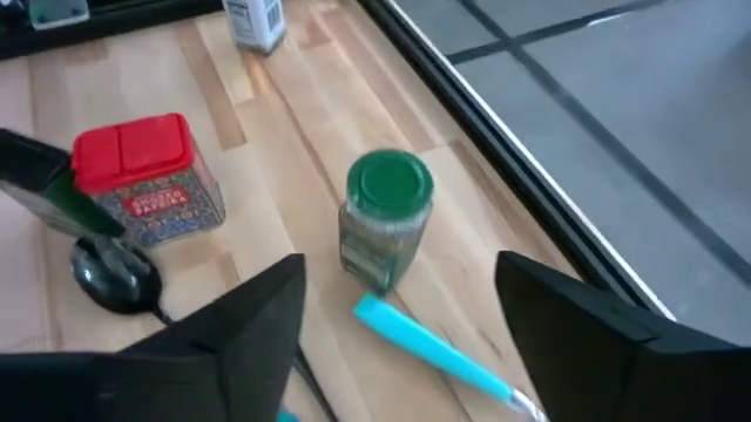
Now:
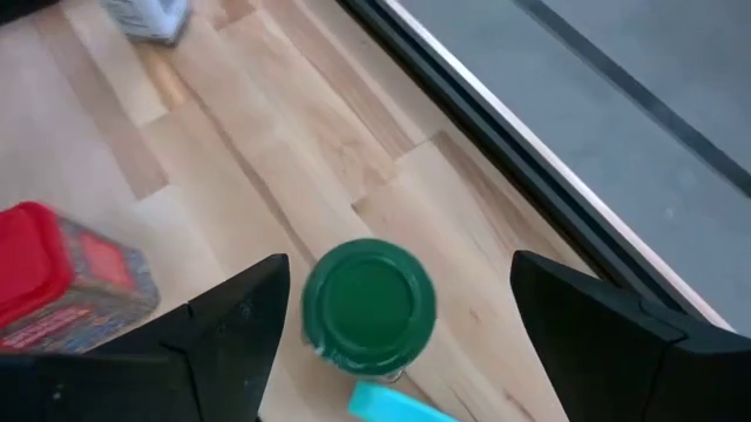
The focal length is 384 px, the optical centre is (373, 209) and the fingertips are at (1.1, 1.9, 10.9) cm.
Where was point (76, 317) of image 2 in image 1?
[177, 202]
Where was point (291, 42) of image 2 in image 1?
[354, 66]
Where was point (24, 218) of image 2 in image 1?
[173, 119]
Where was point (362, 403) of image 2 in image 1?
[365, 309]
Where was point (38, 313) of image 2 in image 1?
[163, 181]
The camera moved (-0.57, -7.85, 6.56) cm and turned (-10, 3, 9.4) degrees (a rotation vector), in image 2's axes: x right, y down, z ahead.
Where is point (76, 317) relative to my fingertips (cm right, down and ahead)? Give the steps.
Match in image 1: (177, 202)
Lens distortion: small
Corrected for the turn = (177, 202) rotated by (10, -3, -9.4) degrees = (145, 169)
Parallax in y = 169 - 317 = -148 px
Pixels from centre = 169 - 209 = -40 px
Depth = (focal length · move down - pixels from centre · move ahead) / parallax = (384 · (-7.85) - (-40) · 6.56) / (-148) = (-3014.4 - (-262.4)) / (-148) = -2752 / (-148) = 18.6 cm
Right of the camera ≈ -14.6 cm
Down from the camera ≈ 5.3 cm
Offset = (right, down, depth) - fingertips = (-14.6, 5.3, 18.6) - (1.1, 1.9, 10.9) = (-15.7, 3.4, 7.7) cm
If I closed now, would that point be between the fingertips? no
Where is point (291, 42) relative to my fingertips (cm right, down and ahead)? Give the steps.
Match in image 1: (354, 66)
Lens distortion: small
Corrected for the turn = (354, 66) rotated by (10, -3, -9.4) degrees = (300, -10)
Parallax in y = -10 - 42 = -52 px
Pixels from centre = -10 - 209 = -219 px
Depth = (focal length · move down - pixels from centre · move ahead) / parallax = (384 · (-7.85) - (-219) · 6.56) / (-52) = (-3014.4 - (-1436.64)) / (-52) = -1577.76 / (-52) = 30.3 cm
Right of the camera = (x - centre x) · depth / focal length = (291 - 373) · 30.3 / 384 = -6.5 cm
Down from the camera = (y - centre y) · depth / focal length = (42 - 209) · 30.3 / 384 = -13.2 cm
Offset = (right, down, depth) - fingertips = (-6.5, -13.2, 30.3) - (1.1, 1.9, 10.9) = (-7.6, -15.1, 19.4) cm
If I closed now, would that point be between the fingertips? no
